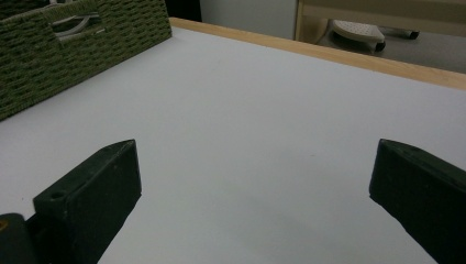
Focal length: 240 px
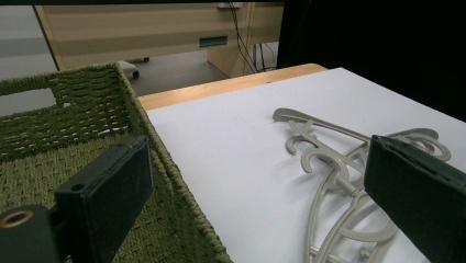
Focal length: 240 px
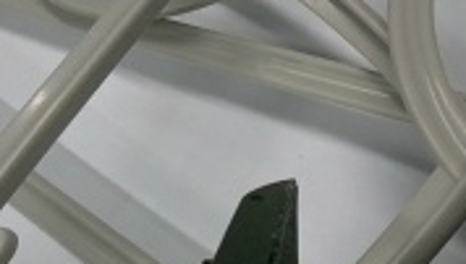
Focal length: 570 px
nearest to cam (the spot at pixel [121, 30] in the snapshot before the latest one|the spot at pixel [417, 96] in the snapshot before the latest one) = The spot at pixel [417, 96] in the snapshot before the latest one
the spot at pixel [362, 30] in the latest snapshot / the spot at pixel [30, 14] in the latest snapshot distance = 139 mm
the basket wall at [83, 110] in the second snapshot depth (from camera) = 339 mm
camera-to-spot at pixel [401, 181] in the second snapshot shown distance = 76 mm
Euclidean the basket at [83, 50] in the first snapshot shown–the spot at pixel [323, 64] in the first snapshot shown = 421 mm
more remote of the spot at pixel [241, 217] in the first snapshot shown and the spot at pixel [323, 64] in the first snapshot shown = The spot at pixel [323, 64] in the first snapshot shown
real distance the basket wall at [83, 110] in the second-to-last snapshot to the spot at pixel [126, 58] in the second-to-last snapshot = 1166 mm
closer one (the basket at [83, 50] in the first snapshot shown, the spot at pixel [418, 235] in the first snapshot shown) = The spot at pixel [418, 235] in the first snapshot shown
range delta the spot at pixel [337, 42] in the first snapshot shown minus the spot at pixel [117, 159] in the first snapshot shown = 1703 mm
